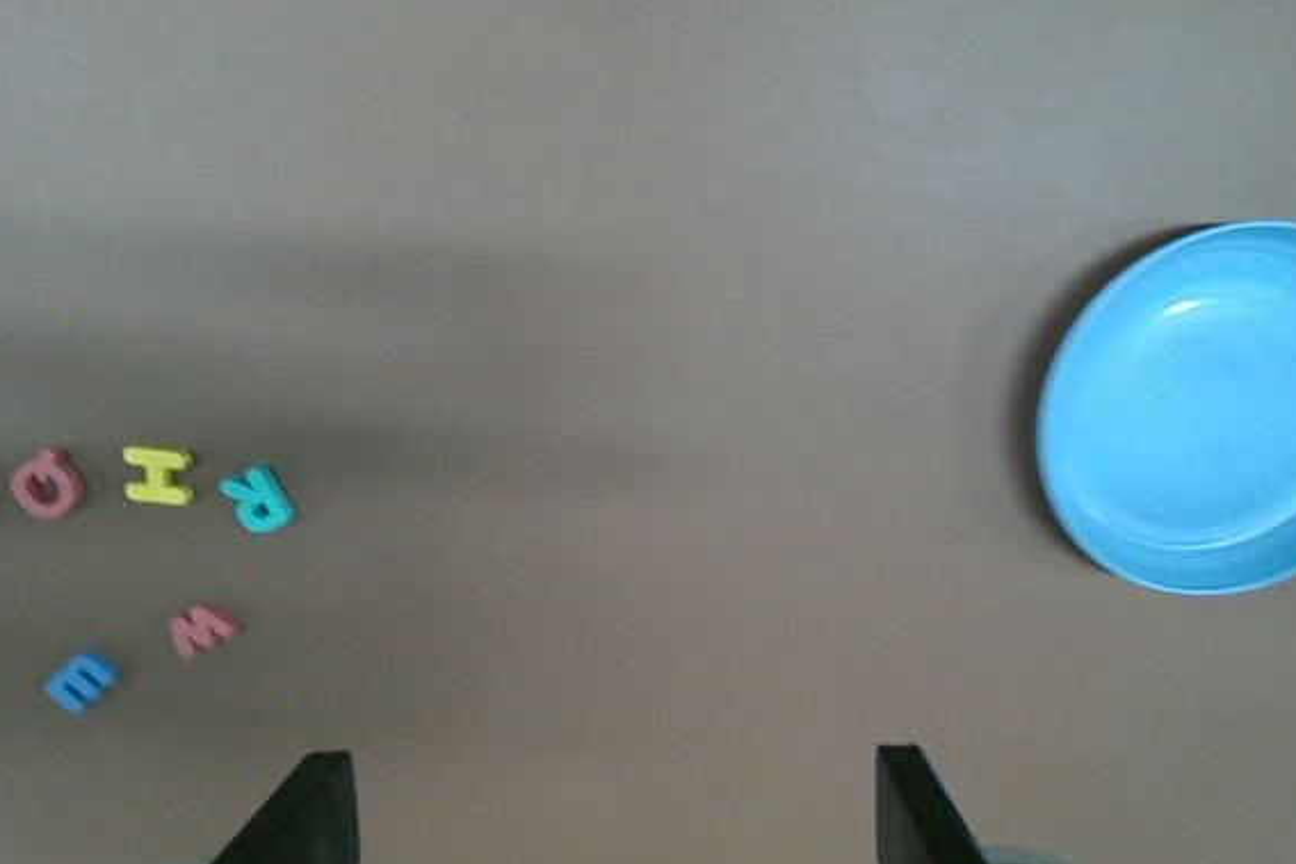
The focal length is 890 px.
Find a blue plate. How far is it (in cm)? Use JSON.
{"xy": [1221, 418], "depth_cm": 46.6}
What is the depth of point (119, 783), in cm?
52.8
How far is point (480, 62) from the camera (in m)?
0.422
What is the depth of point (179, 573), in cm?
49.0
